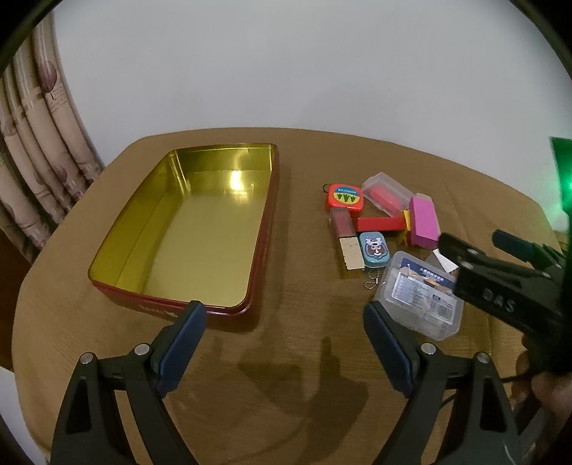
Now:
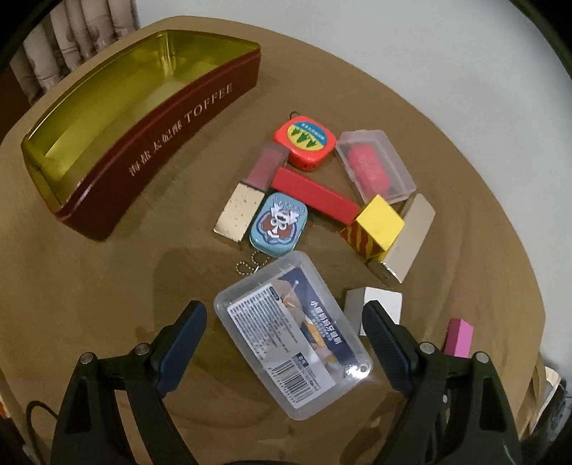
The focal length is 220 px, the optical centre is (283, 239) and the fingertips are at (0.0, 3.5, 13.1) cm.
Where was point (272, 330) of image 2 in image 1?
[416, 292]
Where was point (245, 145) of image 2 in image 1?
[312, 218]
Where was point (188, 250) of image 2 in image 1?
[330, 295]
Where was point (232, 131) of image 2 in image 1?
[297, 213]
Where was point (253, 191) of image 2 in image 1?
[350, 239]
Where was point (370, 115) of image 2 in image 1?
[357, 162]
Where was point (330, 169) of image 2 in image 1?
[367, 209]
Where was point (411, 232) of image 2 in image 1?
[427, 216]
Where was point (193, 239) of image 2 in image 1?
[328, 287]
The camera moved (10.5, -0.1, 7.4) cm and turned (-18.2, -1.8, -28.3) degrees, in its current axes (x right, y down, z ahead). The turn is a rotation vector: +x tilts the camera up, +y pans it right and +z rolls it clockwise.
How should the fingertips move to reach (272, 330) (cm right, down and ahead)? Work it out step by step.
Match in image 1: (416, 292)
Lens distortion: too large to triangulate
Depth by eye ≈ 12.5 cm
Right of the camera ≈ -0.7 cm
Down from the camera ≈ 5.5 cm
Offset = (right, down, depth) - fingertips = (-0.7, 5.5, 12.5) - (0.0, 3.5, 13.1) = (-0.7, 2.0, -0.6) cm
Would closing now pinch that exact spot? maybe
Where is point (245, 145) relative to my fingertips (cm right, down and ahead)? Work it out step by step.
Match in image 1: (312, 218)
Lens distortion: small
Corrected for the turn = (312, 218) rotated by (18.2, 1.8, 28.3) degrees = (346, 166)
Shift in x = 346 - 245 = 101 px
Pixels from centre = 346 - 283 = 63 px
Depth = (focal length * move right - pixels from centre * move ahead) / shift = (220 * 10.5 - 63 * 7.4) / 101 = (2310 - 466.2) / 101 = 1843.8 / 101 = 18.3 cm
Right of the camera ≈ -3.4 cm
Down from the camera ≈ -8.5 cm
Offset = (right, down, depth) - fingertips = (-3.4, -8.5, 18.3) - (0.0, 3.5, 13.1) = (-3.4, -12.0, 5.2) cm
Would closing now pinch that exact spot? no
